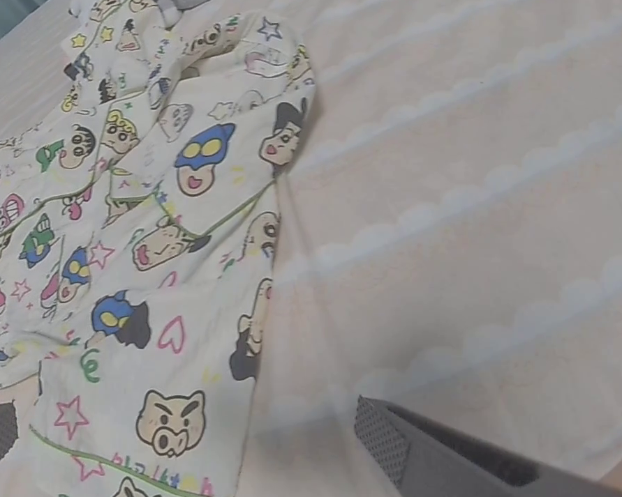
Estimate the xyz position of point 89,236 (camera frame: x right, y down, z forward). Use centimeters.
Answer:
(-18.8, -0.9, 27.0)

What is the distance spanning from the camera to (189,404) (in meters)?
0.192

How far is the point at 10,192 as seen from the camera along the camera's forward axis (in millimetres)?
317

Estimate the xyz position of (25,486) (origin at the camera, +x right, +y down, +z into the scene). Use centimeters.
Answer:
(-18.5, 18.0, 17.5)

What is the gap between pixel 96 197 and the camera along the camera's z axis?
11.15 inches

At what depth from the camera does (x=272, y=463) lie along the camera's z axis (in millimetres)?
173

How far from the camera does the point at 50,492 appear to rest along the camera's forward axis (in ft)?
0.566

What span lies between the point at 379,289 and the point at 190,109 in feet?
0.749

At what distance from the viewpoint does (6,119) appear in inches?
18.08

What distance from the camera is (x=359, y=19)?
1.024ft

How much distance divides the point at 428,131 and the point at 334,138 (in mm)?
64

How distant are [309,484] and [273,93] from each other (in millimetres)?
267

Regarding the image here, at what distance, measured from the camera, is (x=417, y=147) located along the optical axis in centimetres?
23.9

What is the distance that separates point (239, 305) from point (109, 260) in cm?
11.8

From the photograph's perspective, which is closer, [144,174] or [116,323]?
[116,323]

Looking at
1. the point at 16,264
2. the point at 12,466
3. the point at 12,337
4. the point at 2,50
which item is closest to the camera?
the point at 12,466

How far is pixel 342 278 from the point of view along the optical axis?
0.694ft

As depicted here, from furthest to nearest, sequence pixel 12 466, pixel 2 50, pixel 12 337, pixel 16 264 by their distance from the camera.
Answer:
pixel 2 50, pixel 16 264, pixel 12 337, pixel 12 466

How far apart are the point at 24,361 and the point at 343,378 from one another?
24.3 cm

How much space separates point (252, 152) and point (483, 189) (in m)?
0.143

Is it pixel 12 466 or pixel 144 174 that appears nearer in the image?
pixel 12 466

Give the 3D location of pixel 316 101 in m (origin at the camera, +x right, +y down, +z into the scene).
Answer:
(0.009, -0.114, 0.279)

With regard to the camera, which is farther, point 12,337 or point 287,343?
point 12,337
